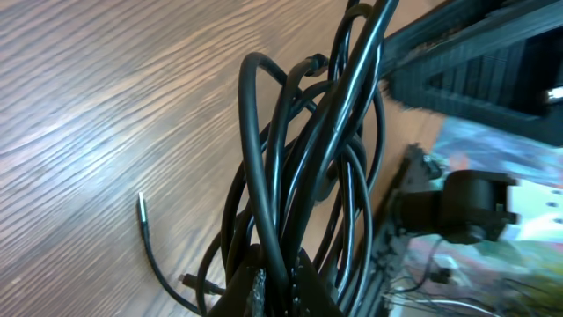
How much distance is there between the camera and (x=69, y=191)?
0.25m

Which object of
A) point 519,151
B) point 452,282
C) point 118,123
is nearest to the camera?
point 118,123

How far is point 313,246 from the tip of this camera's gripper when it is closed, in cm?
29.9

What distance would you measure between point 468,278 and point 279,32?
4.907 ft

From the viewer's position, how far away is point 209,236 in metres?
0.31

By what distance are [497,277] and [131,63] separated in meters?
1.58

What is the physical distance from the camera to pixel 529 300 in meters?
1.17

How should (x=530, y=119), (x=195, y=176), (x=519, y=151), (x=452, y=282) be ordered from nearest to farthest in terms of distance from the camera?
(x=530, y=119)
(x=195, y=176)
(x=519, y=151)
(x=452, y=282)

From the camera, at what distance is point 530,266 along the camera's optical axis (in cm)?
112.6

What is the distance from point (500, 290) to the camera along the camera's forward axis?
1.25m

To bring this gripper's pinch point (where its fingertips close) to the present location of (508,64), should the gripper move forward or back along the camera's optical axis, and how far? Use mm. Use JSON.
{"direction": "forward", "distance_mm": 19}

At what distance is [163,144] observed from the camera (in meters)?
0.30

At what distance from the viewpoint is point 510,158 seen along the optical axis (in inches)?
34.31

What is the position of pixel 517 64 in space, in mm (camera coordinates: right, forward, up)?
(95, 114, 38)

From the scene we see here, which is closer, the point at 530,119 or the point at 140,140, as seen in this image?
the point at 530,119

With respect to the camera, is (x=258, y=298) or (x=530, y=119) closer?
(x=258, y=298)

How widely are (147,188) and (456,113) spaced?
0.879 ft

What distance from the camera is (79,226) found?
0.25 metres

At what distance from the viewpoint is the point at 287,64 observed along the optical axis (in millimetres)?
414

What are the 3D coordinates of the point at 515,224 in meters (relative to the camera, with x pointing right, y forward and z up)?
(0.256, 0.310, -0.072)

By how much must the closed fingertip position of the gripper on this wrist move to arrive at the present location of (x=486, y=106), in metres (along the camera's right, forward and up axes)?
(0.090, 0.028, 0.056)

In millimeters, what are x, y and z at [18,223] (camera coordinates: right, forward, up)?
(-211, 227, -51)

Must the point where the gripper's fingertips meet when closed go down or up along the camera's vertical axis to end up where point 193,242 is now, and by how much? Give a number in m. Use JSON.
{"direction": "down", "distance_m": 0.054}

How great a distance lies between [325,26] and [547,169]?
825 millimetres

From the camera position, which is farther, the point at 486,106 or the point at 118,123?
the point at 118,123

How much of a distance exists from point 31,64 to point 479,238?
48.9 centimetres

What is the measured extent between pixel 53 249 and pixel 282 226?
0.797 ft
